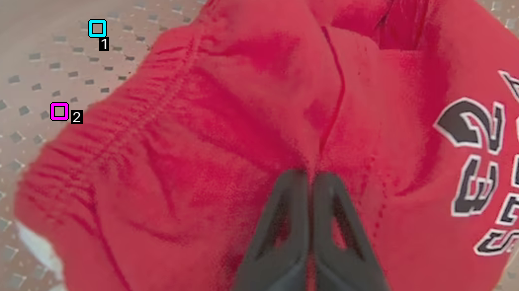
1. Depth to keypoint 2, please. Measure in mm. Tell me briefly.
Looks like 211 mm.
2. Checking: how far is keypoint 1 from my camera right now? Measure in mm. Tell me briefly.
Looks like 206 mm.
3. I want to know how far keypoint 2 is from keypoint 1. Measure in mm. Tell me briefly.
Roughly 38 mm in a straight line.
